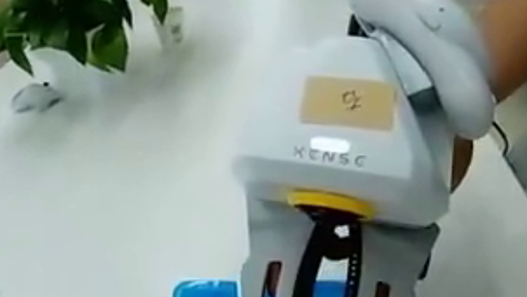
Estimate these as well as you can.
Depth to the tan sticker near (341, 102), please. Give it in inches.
Roughly 4 in from the viewpoint.

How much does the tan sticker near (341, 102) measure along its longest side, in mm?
That's around 25 mm.

